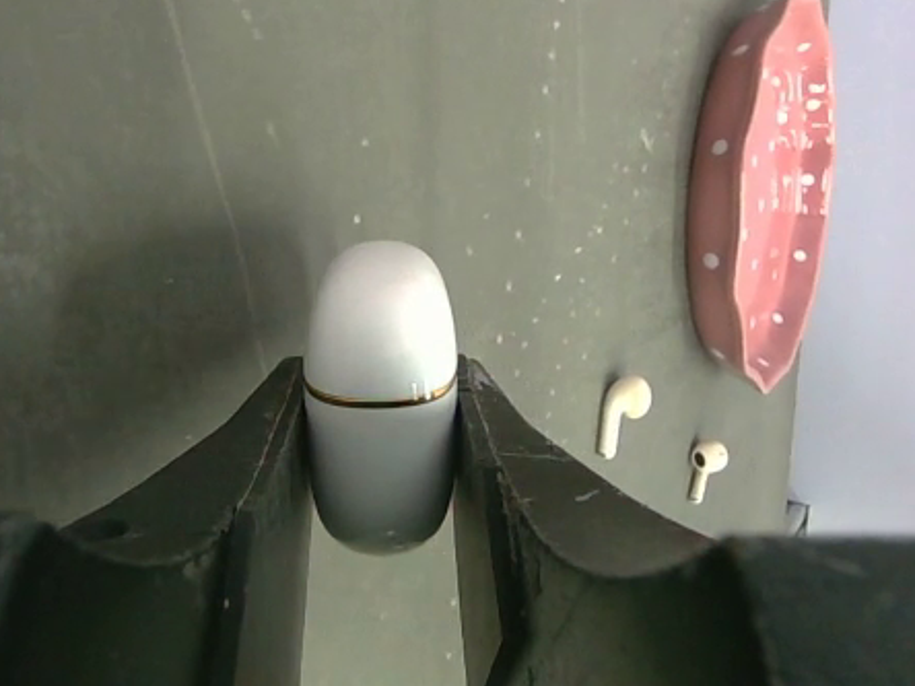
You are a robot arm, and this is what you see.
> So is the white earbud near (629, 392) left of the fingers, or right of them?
right
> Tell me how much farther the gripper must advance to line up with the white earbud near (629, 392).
75 mm
